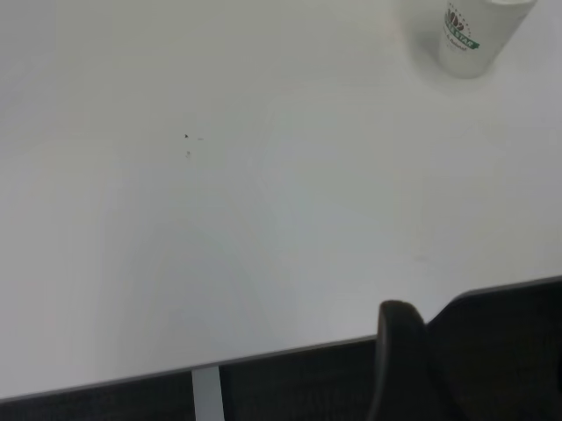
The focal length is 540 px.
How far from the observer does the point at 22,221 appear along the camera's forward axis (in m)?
0.527

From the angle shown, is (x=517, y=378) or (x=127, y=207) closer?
(x=127, y=207)

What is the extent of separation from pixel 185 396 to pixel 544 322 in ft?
3.036

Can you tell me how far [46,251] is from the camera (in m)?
0.514

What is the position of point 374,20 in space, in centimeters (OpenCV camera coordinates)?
(10.3, -23.2, 63.7)

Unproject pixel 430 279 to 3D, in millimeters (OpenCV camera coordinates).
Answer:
(133, 58, 500)

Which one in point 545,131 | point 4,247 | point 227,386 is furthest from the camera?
point 227,386

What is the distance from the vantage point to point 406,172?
549mm

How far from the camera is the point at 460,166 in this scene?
0.552 metres

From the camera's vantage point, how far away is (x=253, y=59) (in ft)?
2.014

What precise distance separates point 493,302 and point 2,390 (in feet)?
4.062

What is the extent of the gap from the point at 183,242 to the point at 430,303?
237 millimetres

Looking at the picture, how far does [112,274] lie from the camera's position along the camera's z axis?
503 millimetres

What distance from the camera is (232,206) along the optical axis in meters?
0.533

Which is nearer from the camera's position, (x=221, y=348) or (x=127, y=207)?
(x=221, y=348)

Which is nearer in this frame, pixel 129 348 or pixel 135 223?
pixel 129 348

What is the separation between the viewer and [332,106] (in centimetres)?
58.5

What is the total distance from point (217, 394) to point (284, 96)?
920mm

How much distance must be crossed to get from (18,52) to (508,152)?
21.71 inches

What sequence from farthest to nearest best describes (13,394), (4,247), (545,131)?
1. (545,131)
2. (4,247)
3. (13,394)

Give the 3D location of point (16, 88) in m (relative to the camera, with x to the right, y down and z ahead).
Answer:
(-0.298, -0.142, 0.598)

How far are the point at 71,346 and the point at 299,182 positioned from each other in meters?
0.259

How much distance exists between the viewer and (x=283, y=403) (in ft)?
4.274
